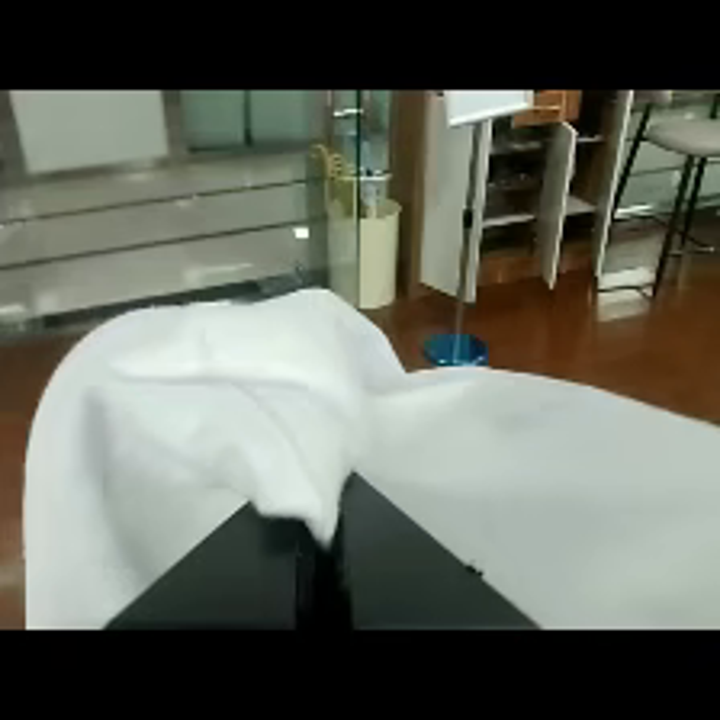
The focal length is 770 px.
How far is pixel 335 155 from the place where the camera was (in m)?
2.908

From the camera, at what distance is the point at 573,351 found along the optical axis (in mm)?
2794

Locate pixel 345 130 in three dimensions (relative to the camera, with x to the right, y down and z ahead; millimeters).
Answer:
(37, -900, 2864)

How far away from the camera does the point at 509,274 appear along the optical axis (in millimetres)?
3295

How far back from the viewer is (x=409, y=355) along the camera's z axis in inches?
109.07

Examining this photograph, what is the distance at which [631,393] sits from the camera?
8.384 ft

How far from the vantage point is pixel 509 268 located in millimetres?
3280

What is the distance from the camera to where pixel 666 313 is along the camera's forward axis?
301.5 centimetres

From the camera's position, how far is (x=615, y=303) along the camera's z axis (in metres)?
3.096

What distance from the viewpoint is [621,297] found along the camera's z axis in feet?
10.314
